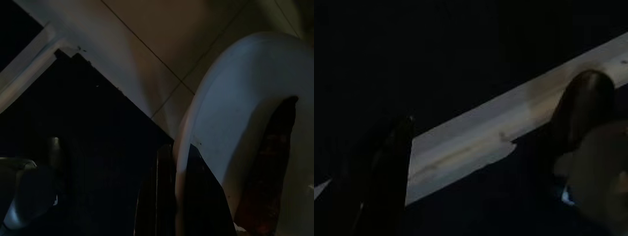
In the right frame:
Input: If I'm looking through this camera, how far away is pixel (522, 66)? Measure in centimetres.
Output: I'd estimate 61.7 cm.
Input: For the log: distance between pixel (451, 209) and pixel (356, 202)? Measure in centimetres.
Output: 56.7 cm
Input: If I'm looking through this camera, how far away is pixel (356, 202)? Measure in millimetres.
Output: It's roughly 77 mm from the lens.
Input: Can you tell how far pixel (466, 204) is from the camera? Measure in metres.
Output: About 0.631 m.
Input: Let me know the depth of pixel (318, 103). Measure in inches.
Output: The depth is 25.2 in.
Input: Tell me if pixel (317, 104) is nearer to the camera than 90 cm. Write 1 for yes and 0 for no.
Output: 1
